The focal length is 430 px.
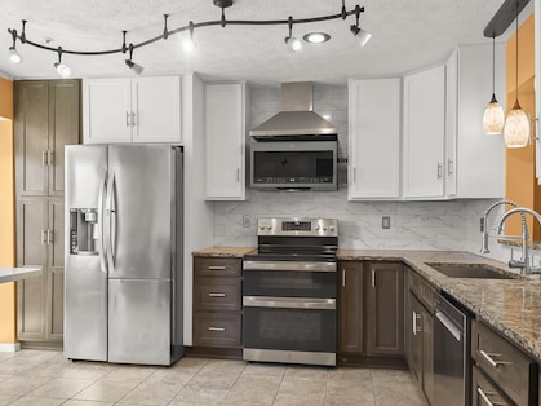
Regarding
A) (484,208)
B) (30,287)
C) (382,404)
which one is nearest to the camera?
(382,404)

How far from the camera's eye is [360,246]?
13.6ft

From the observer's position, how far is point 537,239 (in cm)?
255

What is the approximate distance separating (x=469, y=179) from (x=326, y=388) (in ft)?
6.12

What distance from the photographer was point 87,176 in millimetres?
3775

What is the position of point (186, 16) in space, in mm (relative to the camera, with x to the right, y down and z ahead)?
(-519, -1163, 2798)

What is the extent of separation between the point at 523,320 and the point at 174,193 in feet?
9.74

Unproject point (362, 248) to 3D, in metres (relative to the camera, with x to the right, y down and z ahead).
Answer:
(0.90, 0.45, 4.13)

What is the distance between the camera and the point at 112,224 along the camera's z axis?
3681mm

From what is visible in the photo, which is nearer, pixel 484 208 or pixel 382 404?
pixel 382 404

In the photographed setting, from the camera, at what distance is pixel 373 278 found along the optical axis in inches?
137

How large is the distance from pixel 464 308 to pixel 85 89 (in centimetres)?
369

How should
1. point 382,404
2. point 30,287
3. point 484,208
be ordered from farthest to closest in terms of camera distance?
point 30,287
point 484,208
point 382,404

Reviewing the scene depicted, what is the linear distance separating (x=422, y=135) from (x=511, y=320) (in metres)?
2.54

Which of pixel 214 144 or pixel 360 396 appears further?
pixel 214 144

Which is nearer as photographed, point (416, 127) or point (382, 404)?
point (382, 404)

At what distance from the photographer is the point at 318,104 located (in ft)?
13.9

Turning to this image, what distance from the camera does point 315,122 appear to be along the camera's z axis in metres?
3.85

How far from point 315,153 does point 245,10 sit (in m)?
1.48

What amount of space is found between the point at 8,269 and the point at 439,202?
11.4ft

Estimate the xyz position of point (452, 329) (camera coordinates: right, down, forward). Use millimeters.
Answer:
(786, 544, 1791)

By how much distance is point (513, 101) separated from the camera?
2.89m

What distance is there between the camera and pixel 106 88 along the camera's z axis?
4.02m
